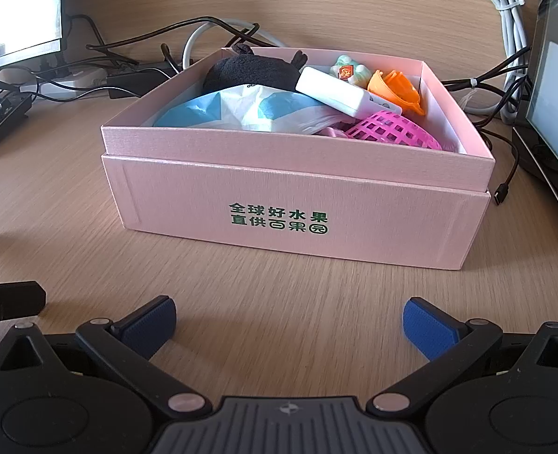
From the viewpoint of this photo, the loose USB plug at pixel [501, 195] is two hundred thirteen millimetres away.
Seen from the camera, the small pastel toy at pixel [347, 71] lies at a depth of two hundred fifty-nine millimetres.
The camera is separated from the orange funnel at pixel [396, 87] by two hundred forty millimetres.
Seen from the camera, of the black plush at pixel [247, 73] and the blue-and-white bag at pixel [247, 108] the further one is the black plush.
